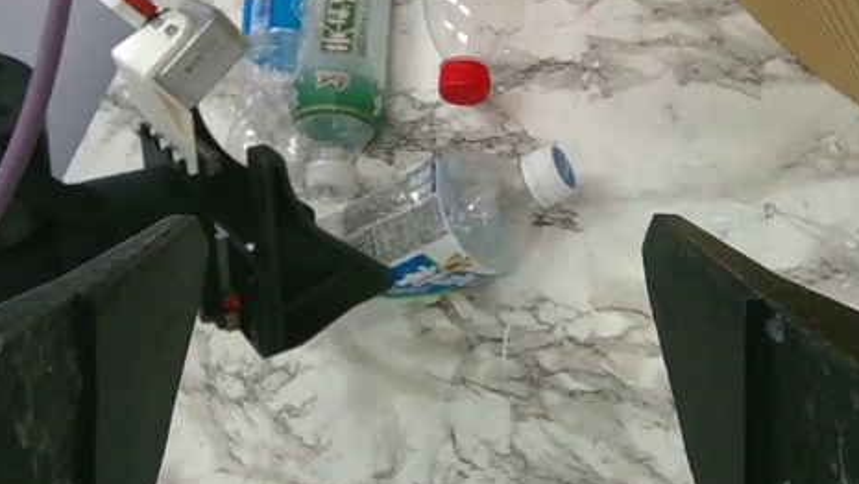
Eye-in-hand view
Taking the white cap at pixel <545, 165> as zero, is the gripper's sideways error toward the camera's right or left?
=> left
If the picture were flipped upside down, would the red cap at pixel <464, 72> be above the white cap at pixel <545, 165>?
=> no
